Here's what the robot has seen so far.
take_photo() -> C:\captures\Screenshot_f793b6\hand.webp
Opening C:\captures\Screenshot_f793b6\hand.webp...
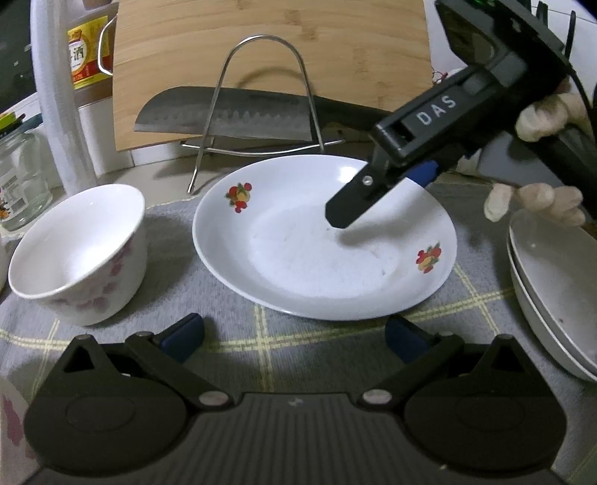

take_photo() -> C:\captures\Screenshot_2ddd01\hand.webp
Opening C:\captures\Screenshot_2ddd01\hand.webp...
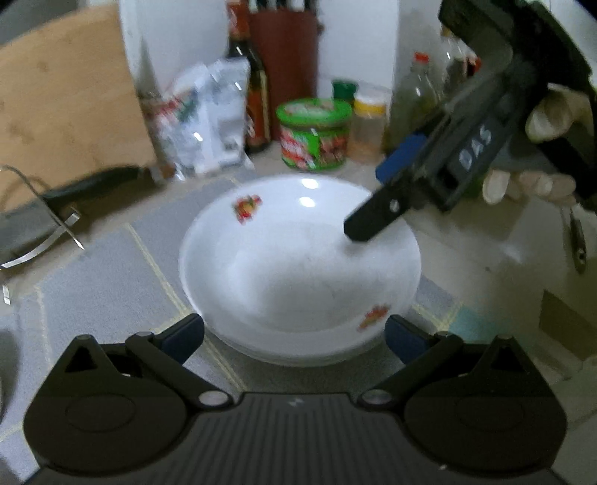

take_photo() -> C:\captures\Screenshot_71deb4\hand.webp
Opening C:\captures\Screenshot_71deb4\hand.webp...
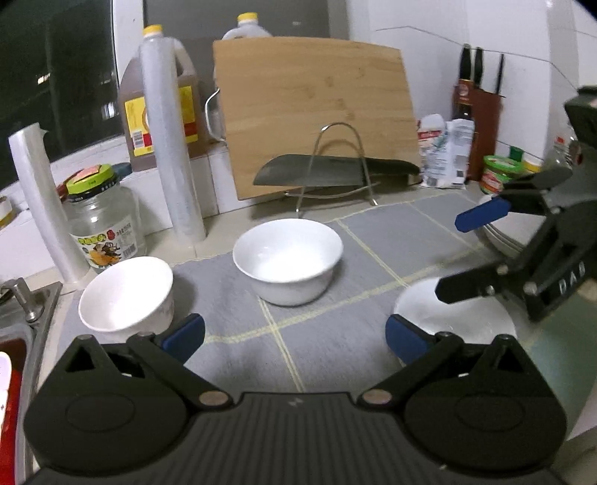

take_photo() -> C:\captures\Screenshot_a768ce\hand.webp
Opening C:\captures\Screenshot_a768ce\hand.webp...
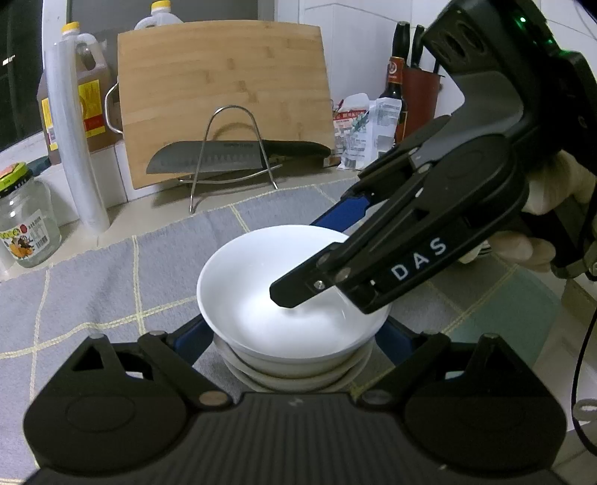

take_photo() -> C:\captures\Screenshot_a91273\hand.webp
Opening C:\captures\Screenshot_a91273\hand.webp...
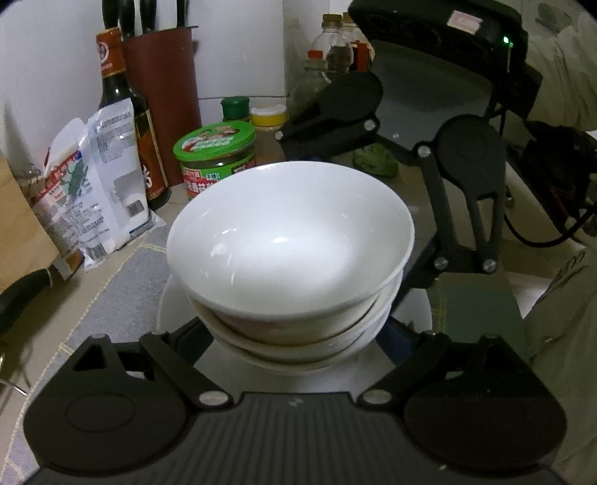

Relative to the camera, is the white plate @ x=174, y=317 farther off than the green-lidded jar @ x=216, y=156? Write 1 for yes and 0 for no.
0
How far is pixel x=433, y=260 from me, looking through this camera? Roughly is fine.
Around 5 in.
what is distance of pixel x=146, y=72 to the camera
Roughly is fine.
Around 10 in.
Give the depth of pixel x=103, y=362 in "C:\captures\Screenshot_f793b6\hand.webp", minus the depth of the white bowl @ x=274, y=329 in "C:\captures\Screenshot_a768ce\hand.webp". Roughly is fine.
-4 in.
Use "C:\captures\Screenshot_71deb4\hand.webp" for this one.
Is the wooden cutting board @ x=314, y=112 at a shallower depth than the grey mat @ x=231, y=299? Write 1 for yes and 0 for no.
0
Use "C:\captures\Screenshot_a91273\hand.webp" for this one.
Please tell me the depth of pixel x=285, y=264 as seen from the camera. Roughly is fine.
Around 6 in.
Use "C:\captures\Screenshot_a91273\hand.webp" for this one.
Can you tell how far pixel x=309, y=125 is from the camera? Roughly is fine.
Around 7 in.
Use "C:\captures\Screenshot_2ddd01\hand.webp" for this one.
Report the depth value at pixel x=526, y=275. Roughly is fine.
Around 9 in.
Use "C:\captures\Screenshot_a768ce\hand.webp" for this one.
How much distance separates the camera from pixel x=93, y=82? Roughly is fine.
Around 11 in.
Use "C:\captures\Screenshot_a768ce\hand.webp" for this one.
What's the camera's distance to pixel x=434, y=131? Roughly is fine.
Around 6 in.
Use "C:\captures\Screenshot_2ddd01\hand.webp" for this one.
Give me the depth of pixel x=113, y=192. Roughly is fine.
Around 14 in.
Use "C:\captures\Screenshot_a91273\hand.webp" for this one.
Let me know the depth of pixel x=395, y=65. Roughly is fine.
Around 5 in.
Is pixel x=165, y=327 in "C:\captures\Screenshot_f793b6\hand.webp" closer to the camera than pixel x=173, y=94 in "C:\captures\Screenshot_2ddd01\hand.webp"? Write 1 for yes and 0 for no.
1
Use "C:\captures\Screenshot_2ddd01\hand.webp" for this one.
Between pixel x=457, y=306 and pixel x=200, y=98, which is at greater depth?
Pixel x=200, y=98.
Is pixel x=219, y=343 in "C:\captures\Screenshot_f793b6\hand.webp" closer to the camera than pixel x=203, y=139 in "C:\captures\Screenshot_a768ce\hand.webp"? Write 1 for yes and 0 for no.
1
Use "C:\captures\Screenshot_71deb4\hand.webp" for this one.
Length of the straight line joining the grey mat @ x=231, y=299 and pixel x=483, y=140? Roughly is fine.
Around 25 in.
